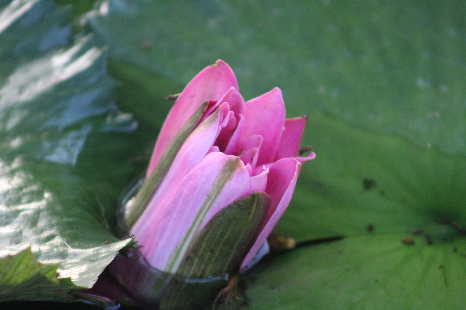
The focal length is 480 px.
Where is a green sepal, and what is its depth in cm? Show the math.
Position in the image: (161, 170)
Edge pixels: (122, 228), (206, 101)
Apparent span = sqrt((206 - 122)^2 + (228 - 101)^2) = 152 px
Real span: about 4.8 cm
Depth = focal length * real span / apparent span = 480 * 4.8 / 152 = 15.2 cm
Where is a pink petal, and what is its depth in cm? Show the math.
Position in the image: (184, 163)
Edge pixels: (133, 233), (227, 103)
Apparent span = sqrt((227 - 133)^2 + (233 - 103)^2) = 160 px
Real span: about 4.6 cm
Depth = focal length * real span / apparent span = 480 * 4.6 / 160 = 13.8 cm
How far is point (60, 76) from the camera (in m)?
0.195
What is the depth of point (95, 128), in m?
0.194
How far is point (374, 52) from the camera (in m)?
0.215
